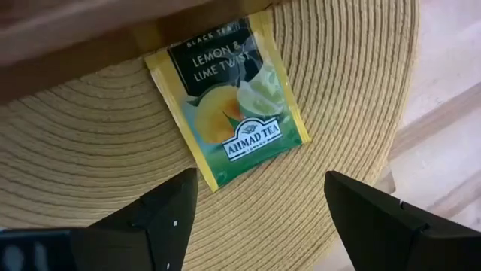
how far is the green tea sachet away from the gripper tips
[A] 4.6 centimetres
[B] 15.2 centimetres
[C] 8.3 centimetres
A
